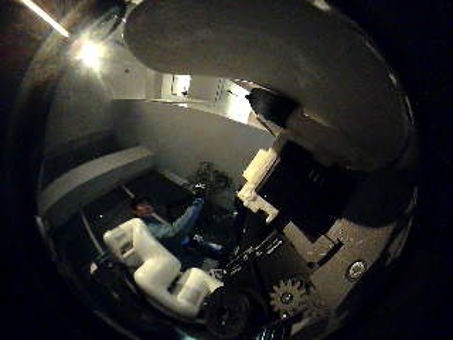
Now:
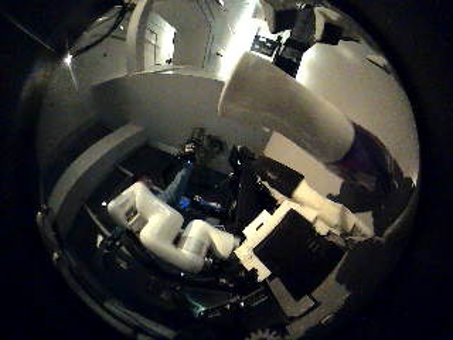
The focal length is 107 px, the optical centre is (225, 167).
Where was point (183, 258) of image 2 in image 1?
[178, 306]
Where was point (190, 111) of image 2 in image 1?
[199, 144]
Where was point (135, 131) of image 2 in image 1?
[144, 154]
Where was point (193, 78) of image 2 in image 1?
[204, 113]
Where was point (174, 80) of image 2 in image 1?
[187, 112]
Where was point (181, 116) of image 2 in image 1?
[191, 149]
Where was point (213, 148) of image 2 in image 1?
[218, 183]
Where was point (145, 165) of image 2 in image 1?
[148, 189]
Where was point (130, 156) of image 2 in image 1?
[136, 177]
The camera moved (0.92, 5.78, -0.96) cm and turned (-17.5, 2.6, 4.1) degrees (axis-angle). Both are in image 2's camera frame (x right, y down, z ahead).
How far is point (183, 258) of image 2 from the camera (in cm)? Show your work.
Match in image 1: (178, 306)
Lens distortion: too large to triangulate
Depth ≈ 20.7 cm
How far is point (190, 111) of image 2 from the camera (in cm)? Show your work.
Match in image 1: (199, 144)
Lens distortion: too large to triangulate
Depth ≈ 181.3 cm
